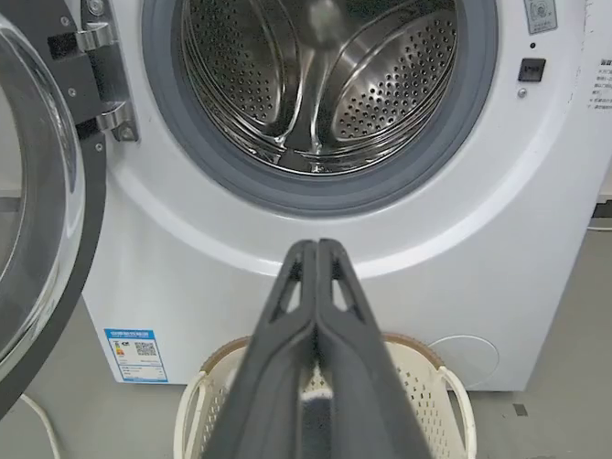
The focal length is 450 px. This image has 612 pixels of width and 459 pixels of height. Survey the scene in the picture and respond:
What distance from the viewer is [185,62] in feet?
1.58

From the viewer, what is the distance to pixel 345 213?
1.693ft

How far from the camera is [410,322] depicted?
569mm

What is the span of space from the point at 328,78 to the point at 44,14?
0.49 metres

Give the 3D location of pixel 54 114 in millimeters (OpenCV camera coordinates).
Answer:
(-170, -77, 306)

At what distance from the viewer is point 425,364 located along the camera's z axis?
55.2 cm

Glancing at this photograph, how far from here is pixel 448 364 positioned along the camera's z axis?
609mm

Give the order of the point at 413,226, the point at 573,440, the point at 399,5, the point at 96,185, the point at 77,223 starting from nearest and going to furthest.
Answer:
the point at 77,223, the point at 96,185, the point at 413,226, the point at 573,440, the point at 399,5

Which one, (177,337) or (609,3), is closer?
(609,3)

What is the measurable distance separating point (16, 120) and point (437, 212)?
1.322 feet

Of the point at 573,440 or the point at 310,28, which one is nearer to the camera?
the point at 573,440

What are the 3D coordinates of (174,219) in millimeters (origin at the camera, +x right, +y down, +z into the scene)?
(-154, -10, 527)

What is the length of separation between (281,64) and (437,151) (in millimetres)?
398

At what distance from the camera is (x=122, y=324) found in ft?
1.99

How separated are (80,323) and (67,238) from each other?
0.58 meters

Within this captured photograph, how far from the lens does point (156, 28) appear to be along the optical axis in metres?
0.42

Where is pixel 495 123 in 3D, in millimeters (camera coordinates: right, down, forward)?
(192, -107, 446)

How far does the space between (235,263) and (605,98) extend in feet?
1.40

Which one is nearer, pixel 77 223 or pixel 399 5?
pixel 77 223

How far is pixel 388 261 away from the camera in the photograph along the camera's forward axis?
53.3 centimetres

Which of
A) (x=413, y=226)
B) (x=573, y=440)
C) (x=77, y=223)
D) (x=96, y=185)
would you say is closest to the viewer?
(x=77, y=223)

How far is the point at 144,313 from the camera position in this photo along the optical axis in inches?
23.43

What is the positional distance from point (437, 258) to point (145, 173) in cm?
34.5
